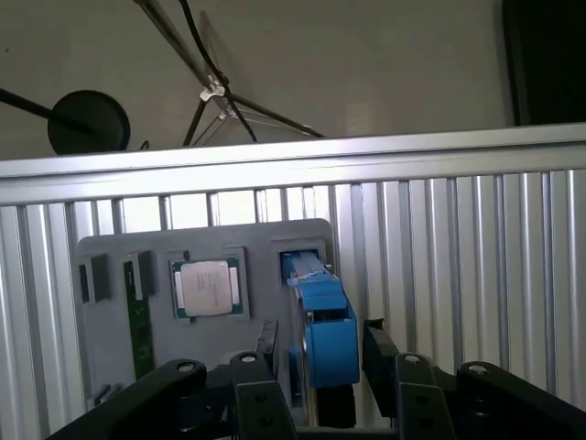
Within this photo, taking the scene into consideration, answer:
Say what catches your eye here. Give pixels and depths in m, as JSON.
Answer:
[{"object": "bright blue plastic carrier", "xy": [325, 335], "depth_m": 0.146}]

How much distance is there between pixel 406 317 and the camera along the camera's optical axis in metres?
0.308

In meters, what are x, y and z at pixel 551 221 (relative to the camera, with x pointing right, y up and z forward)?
(0.226, 0.003, 0.313)

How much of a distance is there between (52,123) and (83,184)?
99.6cm

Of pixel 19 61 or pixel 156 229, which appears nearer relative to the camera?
pixel 156 229

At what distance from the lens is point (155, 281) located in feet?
0.949

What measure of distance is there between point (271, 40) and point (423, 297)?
41.52 inches

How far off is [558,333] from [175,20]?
1249 millimetres

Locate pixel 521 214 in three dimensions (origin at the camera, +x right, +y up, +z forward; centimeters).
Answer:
(19.9, 1.0, 31.2)

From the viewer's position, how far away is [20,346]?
0.978ft

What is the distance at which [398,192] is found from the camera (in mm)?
308

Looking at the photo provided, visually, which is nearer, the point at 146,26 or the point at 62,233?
the point at 62,233

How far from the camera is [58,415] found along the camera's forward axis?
299mm

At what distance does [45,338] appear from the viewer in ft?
0.979

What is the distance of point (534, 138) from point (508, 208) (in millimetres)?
65

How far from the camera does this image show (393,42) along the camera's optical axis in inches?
44.82

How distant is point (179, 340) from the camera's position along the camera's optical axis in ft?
0.967

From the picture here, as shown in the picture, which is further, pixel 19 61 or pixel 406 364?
pixel 19 61
